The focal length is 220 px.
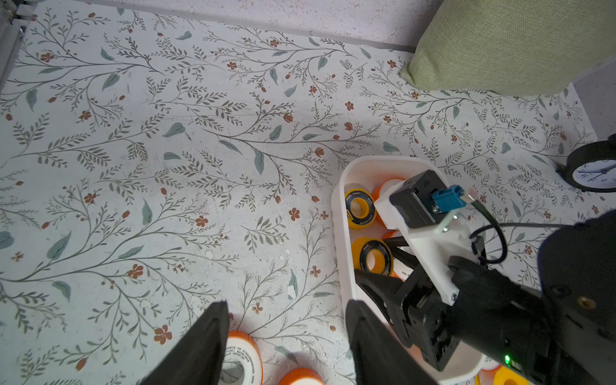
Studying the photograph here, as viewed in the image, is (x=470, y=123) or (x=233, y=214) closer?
(x=233, y=214)

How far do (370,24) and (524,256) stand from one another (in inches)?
18.78

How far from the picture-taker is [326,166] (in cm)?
33.8

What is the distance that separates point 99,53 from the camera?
31.9cm

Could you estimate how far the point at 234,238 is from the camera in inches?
11.20

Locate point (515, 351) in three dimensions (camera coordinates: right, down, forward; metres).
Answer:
(0.145, 0.098, 0.140)

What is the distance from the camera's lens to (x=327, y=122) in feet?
1.177

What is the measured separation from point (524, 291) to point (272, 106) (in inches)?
13.28

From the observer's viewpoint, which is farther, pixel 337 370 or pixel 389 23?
pixel 389 23

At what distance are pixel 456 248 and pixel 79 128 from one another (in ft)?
1.437

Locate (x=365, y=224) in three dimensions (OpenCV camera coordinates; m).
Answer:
(0.101, 0.045, 0.302)

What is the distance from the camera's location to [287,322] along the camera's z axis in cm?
26.9

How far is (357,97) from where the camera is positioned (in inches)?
15.15

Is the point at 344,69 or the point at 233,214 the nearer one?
the point at 233,214

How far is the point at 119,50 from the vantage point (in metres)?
0.326

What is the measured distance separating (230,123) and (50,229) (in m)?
0.245

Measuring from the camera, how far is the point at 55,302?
234 mm
